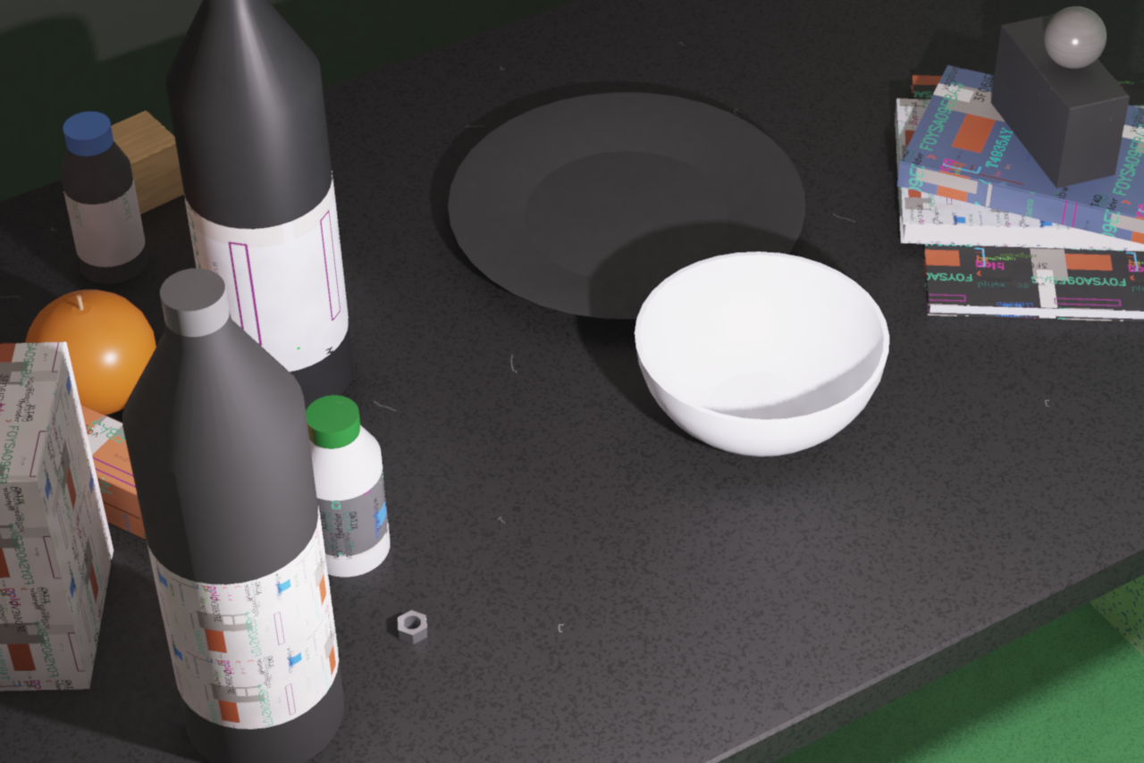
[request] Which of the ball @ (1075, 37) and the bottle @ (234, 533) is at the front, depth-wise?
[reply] bottle
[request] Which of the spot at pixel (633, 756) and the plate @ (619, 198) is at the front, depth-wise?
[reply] spot at pixel (633, 756)
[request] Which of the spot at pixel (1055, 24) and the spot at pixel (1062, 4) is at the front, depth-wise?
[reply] spot at pixel (1055, 24)
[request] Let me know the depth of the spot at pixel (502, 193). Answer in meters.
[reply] 1.59
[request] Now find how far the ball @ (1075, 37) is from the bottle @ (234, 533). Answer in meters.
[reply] 0.67
